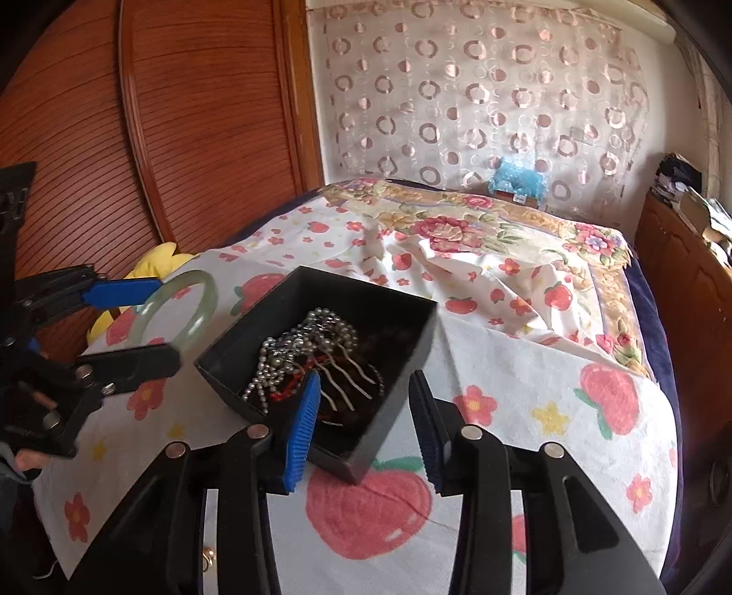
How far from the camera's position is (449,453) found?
0.235 feet

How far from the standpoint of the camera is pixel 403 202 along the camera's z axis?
45.97 inches

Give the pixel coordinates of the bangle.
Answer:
(156,305)

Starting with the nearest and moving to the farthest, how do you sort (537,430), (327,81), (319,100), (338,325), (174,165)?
(537,430), (338,325), (174,165), (327,81), (319,100)

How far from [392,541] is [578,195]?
6.685 ft

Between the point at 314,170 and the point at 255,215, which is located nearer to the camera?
the point at 255,215

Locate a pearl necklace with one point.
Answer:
[275,362]

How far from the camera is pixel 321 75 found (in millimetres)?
1574

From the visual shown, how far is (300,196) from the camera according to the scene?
3.922 feet

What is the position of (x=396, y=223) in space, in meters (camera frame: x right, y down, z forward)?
(0.122, -0.325, 1.030)

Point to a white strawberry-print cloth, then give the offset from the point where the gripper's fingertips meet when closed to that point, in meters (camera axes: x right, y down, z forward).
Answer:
[526, 412], offset (0.122, 0.042, 0.050)

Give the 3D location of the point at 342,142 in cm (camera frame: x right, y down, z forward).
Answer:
(-16.9, -129.5, 191.2)

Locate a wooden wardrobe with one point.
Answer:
[137, 137]

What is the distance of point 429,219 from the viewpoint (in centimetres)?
104.8

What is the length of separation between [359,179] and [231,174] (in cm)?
67.8

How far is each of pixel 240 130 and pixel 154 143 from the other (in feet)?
1.192

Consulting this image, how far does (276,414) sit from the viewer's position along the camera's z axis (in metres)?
0.088

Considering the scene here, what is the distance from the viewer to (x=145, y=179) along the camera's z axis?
22.69 inches

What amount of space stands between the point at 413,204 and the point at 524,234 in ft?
1.606

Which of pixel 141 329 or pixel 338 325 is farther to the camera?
pixel 338 325

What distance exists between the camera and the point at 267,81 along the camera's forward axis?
822 mm

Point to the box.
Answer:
(403, 366)

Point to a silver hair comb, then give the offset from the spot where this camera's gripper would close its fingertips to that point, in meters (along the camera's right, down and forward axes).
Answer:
[343, 371], offset (-0.017, 0.010, 0.079)
